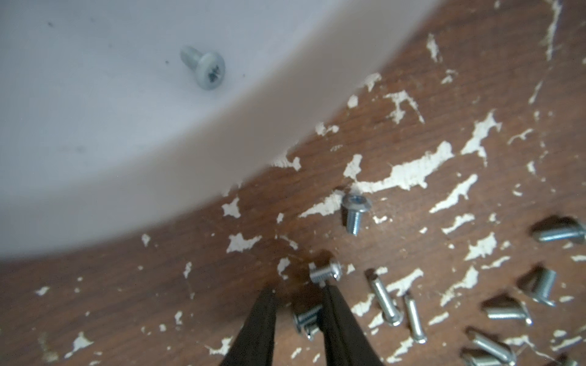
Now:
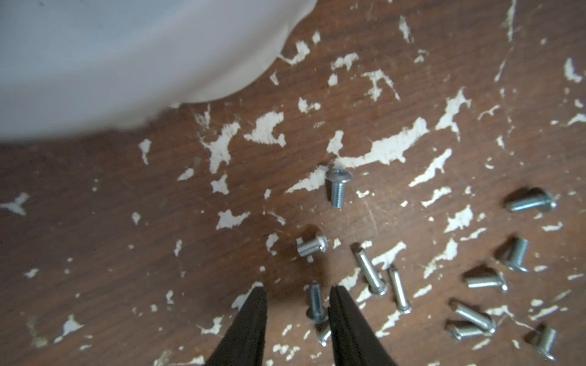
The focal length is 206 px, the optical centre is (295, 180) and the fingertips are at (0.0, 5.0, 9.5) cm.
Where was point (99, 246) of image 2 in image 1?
[108, 267]
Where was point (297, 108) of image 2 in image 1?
[314, 131]
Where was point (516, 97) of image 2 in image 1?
[552, 121]
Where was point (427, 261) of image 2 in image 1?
[444, 288]
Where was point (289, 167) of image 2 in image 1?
[303, 191]
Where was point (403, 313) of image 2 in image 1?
[418, 342]
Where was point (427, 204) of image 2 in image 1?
[448, 231]
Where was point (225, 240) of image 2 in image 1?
[236, 263]
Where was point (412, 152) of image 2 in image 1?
[434, 178]
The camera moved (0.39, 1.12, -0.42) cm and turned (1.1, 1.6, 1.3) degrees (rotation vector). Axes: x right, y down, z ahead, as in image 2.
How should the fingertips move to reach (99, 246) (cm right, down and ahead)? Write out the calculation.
Match in image 1: (108, 267)
Lens distortion: small
Corrected for the turn = (108, 267) rotated by (-1.1, -1.6, -1.3) degrees = (98, 279)
Parallax in y = 279 - 246 = 33 px
Pixels from centre = 279 - 180 = 99 px
Depth = (focal length × move down - pixels from centre × move ahead) / parallax = (206 × 1.12 - 99 × (-0.42)) / 33 = (230.72 - (-41.58)) / 33 = 272.3 / 33 = 8.3 cm
Right of the camera ≈ -7.9 cm
Down from the camera ≈ 2.5 cm
Offset = (right, down, depth) - fingertips = (-7.9, 2.5, 8.3) - (0.0, 5.0, 9.5) = (-7.9, -2.5, -1.2) cm
Would the fingertips close on that exact spot? no
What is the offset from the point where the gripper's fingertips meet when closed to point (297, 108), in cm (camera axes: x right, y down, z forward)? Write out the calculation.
Match in image 1: (314, 131)
Lens distortion: small
Corrected for the turn = (314, 131) rotated by (-1.1, -1.6, -1.3) degrees = (307, 135)
Parallax in y = 135 - 108 = 27 px
Pixels from centre = 135 - 180 = -45 px
Depth = (focal length × move down - pixels from centre × move ahead) / parallax = (206 × 1.12 - (-45) × (-0.42)) / 27 = (230.72 - 18.9) / 27 = 211.82 / 27 = 7.8 cm
Right of the camera = (x - centre x) × depth / focal length = (297 - 295) × 7.8 / 206 = 0.1 cm
Down from the camera = (y - centre y) × depth / focal length = (108 - 180) × 7.8 / 206 = -2.7 cm
Offset = (right, down, depth) - fingertips = (0.1, -2.7, 7.8) - (0.0, 5.0, 9.5) = (0.1, -7.7, -1.7) cm
Would the fingertips close on that exact spot? no
